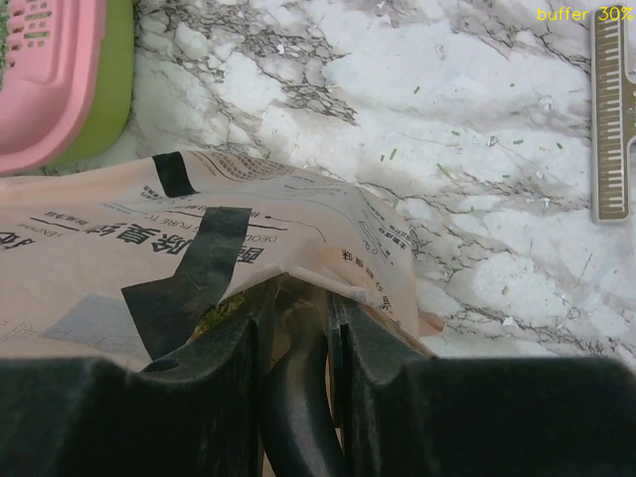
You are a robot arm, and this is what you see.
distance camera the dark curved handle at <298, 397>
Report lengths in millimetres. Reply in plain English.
The estimated depth of the dark curved handle at <298, 397> from the camera is 93 millimeters.
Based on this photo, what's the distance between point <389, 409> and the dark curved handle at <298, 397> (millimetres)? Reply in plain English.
The 3D distance between point <389, 409> and the dark curved handle at <298, 397> comes to 50 millimeters.
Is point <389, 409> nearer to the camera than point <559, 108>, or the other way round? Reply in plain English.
For point <559, 108> versus point <389, 409>, closer to the camera is point <389, 409>.
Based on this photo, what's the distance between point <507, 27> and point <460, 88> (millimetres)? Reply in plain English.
Point <507, 27> and point <460, 88> are 55 millimeters apart.
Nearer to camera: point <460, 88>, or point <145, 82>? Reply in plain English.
Looking at point <460, 88> and point <145, 82>, the camera sits closer to point <460, 88>.
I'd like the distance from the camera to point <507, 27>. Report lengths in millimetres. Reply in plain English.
Along the camera's viewing axis, point <507, 27> is 287 millimeters out.
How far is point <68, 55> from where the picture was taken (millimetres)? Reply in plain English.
Measured from the camera, point <68, 55> is 263 millimeters away.
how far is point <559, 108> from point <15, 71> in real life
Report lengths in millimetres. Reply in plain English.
The segment joining point <15, 71> and point <559, 108> has a length of 384 millimeters.
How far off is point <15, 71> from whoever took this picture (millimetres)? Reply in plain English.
Point <15, 71> appears at a camera distance of 267 millimeters.
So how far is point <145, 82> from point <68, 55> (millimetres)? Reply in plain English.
Going straight from point <145, 82> to point <68, 55> covers 89 millimeters.
